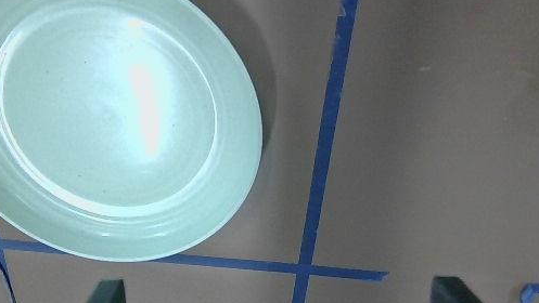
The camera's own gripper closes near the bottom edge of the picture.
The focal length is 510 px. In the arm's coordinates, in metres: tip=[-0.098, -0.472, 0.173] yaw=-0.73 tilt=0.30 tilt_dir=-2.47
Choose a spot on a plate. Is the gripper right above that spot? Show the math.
Plate: pixel (98, 105)
Going straight down, the gripper lands at: (279, 93)
Offset right in the picture ≈ -0.112 m
Offset up in the picture ≈ -0.006 m
Picture right, in the arm's axes = (cos(yaw), sin(yaw)) = (cos(-0.73), sin(-0.73)) = (0.745, -0.667)
Picture up, in the arm's axes = (-sin(yaw), cos(yaw)) = (0.667, 0.745)
Move = offset right × picture right + offset up × picture up = -0.112 × (0.745, -0.667) + (-0.006) × (0.667, 0.745) = (-0.087, 0.070) m
Target = tip + move = (-0.098, -0.472) + (-0.087, 0.070) = (-0.185, -0.402) m
Length of the move = √((-0.087)² + 0.070²) = 0.112 m
Lined up (within 0.02 m)? 0.112 ≥ 0.02, so no
